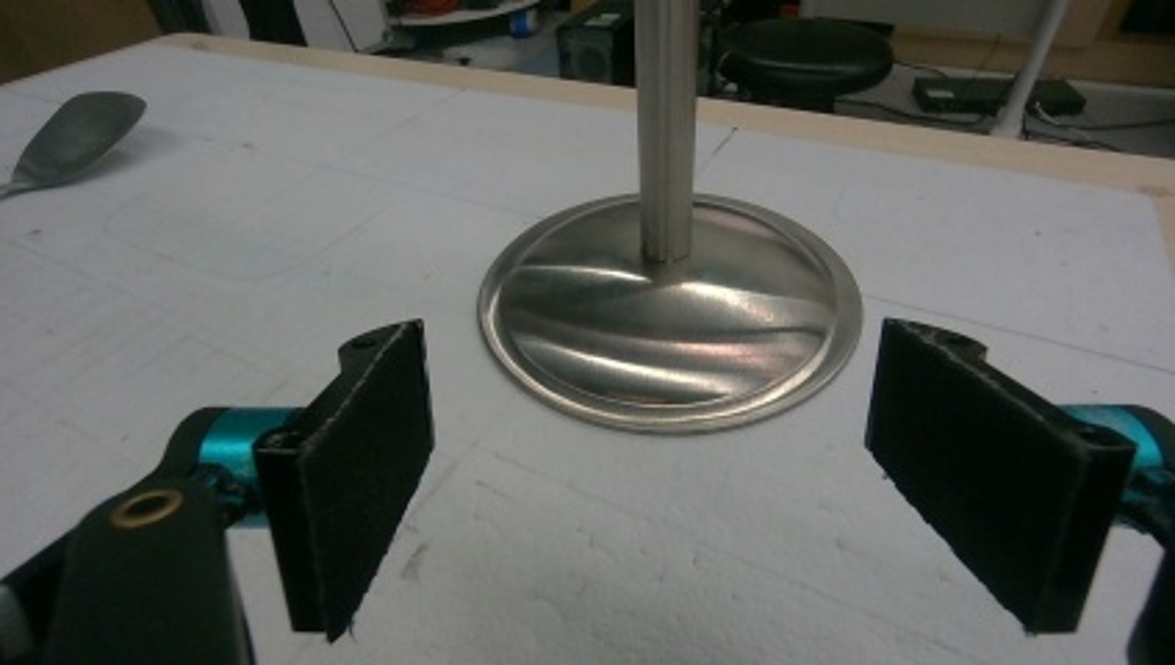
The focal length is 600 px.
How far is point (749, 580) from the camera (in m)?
0.151
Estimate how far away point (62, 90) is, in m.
0.495
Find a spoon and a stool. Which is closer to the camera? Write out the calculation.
Spoon: at (95, 117), depth ≈ 36.5 cm
Stool: at (796, 62), depth ≈ 101.7 cm
Depths: 36.5 < 101.7
Closer: spoon
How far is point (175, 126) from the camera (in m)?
0.416
